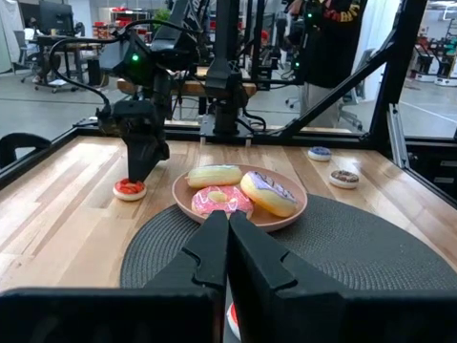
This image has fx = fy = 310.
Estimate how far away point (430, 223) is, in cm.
43.5
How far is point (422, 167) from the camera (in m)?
0.705
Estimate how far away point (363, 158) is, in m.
0.670
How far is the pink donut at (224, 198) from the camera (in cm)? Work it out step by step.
Physical size: about 7.8 cm
Edges: (192, 199), (251, 202)
Apparent size = sqrt((251 - 192)^2 + (202 - 199)^2) = 59 px
Distance from the camera = focal length * physical size / apparent size = 310 * 7.8 / 59 = 41.0 cm
